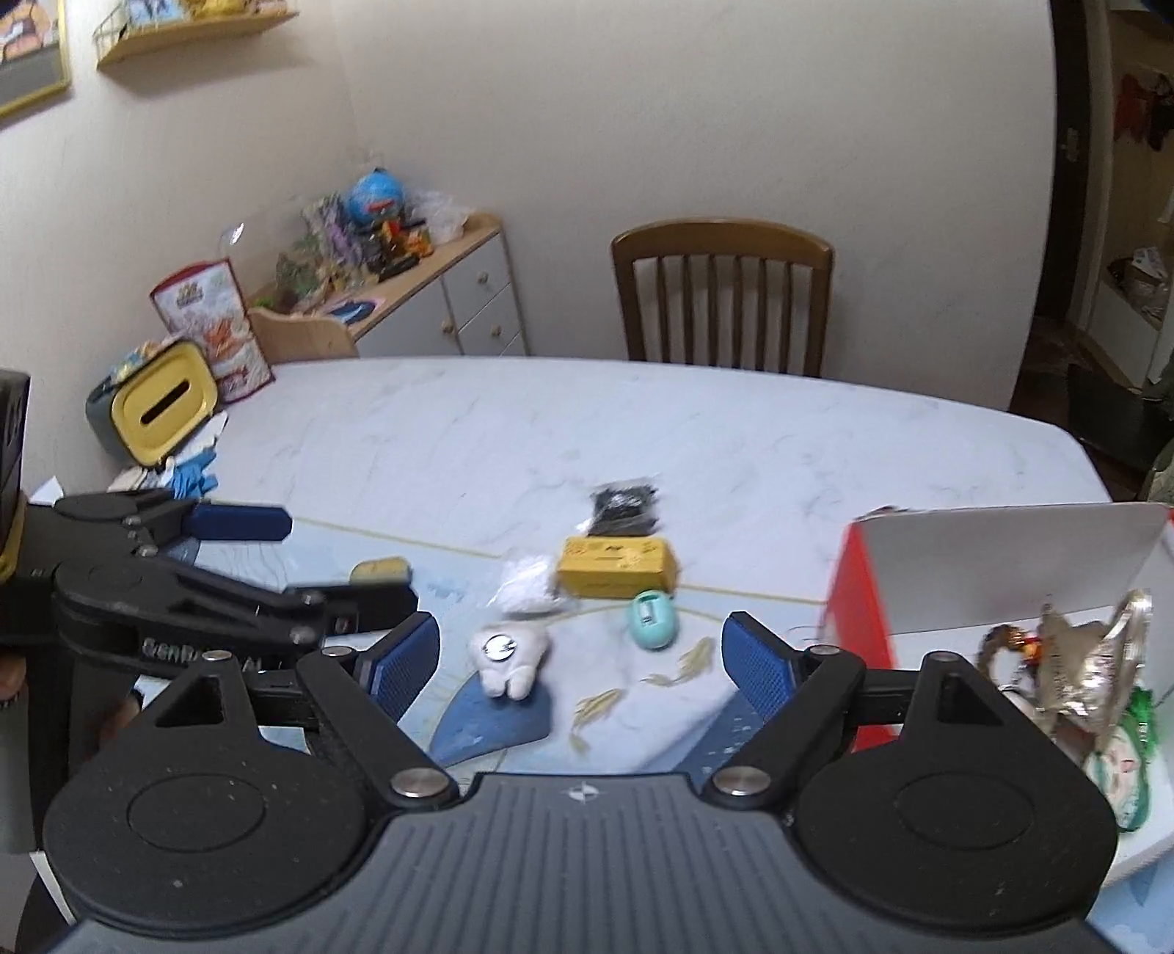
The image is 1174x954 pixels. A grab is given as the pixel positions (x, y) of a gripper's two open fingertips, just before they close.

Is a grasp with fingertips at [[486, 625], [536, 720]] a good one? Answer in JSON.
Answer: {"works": true}

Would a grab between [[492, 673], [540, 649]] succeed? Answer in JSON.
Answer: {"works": false, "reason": "too_narrow"}

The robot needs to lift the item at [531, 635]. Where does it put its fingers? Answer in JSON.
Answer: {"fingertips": [[467, 684], [566, 637]]}

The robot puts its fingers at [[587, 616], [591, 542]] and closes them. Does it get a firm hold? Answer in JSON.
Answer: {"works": true}

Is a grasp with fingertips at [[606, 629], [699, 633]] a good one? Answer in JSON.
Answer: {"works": true}

